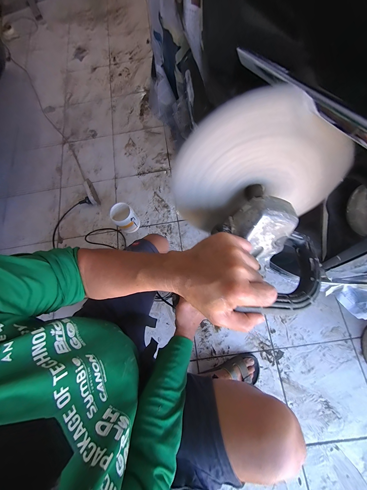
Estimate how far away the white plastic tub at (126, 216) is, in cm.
88.7
